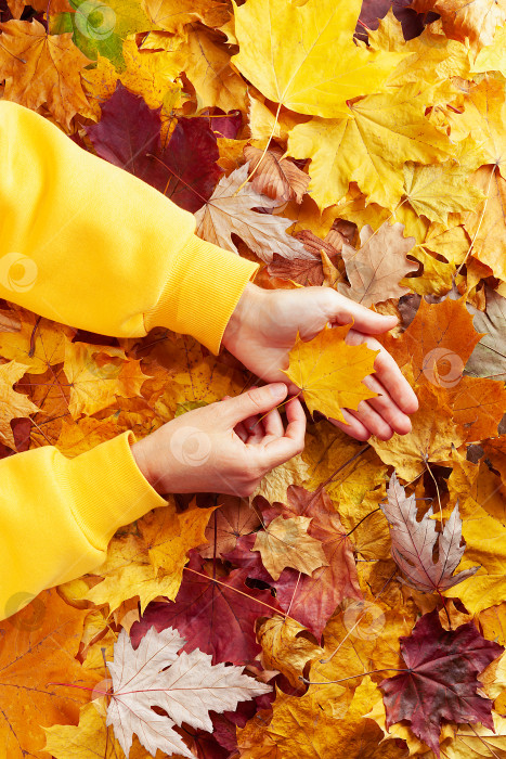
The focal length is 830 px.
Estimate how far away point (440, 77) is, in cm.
71.9
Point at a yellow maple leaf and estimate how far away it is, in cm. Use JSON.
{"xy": [368, 146], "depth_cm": 70.4}
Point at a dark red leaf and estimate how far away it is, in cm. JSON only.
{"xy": [323, 579], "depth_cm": 67.3}
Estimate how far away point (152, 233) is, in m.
0.651
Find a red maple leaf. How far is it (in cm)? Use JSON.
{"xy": [211, 613], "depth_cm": 66.7}
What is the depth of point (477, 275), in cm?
72.3
